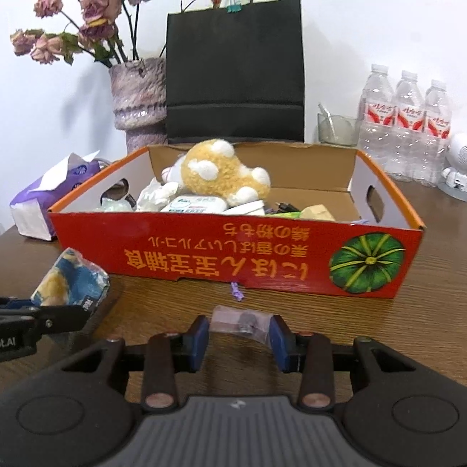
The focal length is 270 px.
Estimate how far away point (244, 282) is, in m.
0.22
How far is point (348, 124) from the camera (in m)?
0.45
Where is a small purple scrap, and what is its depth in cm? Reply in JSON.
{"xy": [237, 294], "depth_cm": 21.2}
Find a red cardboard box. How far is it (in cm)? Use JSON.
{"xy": [363, 253], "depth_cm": 17.8}
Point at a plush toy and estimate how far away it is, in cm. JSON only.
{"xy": [211, 169], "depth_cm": 25.0}
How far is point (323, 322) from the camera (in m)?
0.19
